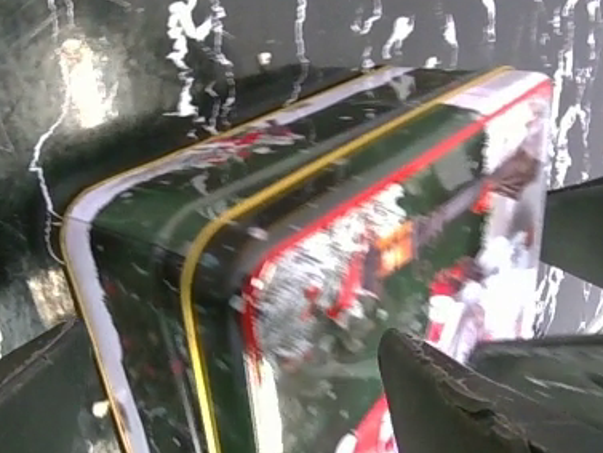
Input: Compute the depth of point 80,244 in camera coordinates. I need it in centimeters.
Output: roughly 15.6 cm
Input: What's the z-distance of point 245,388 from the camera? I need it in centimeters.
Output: roughly 13.1 cm
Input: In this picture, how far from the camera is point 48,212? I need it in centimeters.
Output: roughly 16.2 cm
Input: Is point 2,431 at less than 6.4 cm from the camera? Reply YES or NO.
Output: NO
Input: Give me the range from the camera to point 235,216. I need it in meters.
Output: roughly 0.139 m
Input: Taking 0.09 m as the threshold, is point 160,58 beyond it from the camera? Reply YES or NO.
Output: YES
